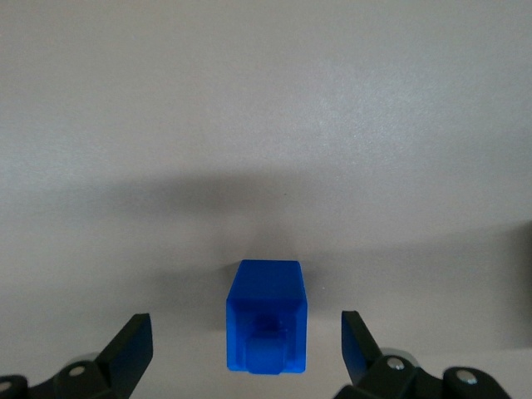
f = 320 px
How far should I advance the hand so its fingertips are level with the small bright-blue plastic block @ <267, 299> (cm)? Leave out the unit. 2.2
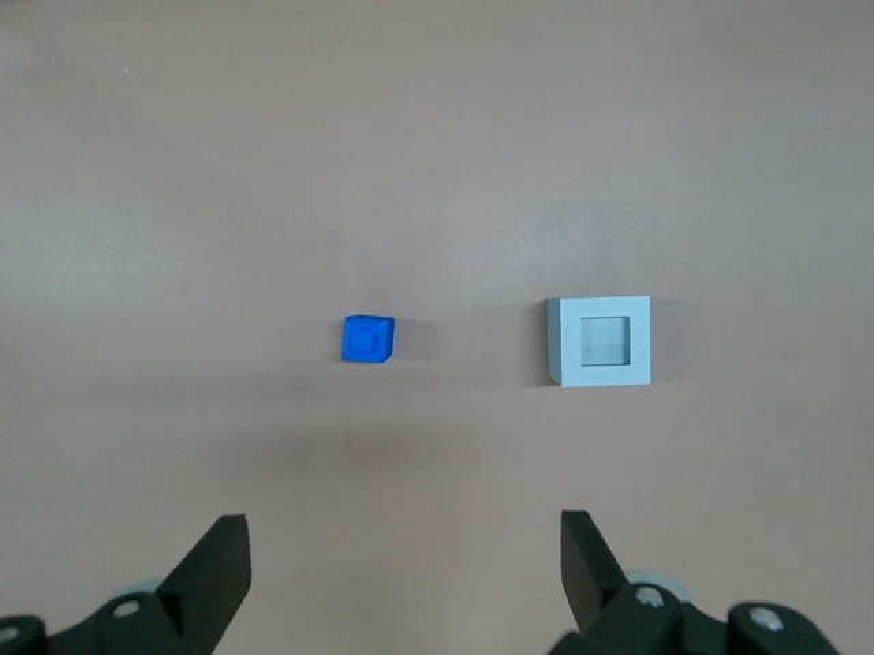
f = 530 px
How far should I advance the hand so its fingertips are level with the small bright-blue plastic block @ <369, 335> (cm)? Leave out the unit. 38.0
